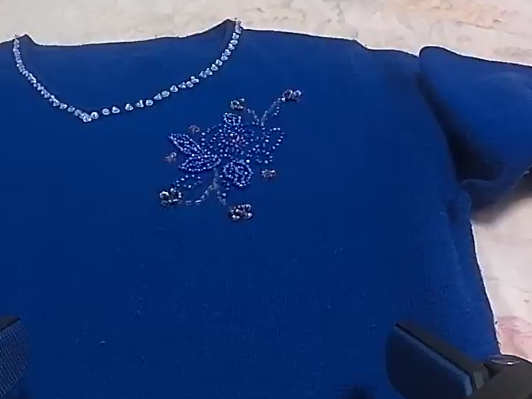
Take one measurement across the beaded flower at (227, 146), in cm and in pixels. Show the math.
True size ≈ 5.7 cm
Endpoints: (170, 134), (273, 156)
Size in the image = √((273 - 170)² + (156 - 134)²) = 105 px
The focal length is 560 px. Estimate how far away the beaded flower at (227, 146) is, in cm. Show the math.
Distance = focal length × true size / size in the image = 560 × 5.7 / 105 = 30.4 cm
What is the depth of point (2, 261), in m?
0.229
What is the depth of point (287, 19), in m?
0.439
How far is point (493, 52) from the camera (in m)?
0.364
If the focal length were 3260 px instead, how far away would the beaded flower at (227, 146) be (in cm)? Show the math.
Distance = focal length × true size / size in the image = 3260 × 5.7 / 105 = 177.0 cm
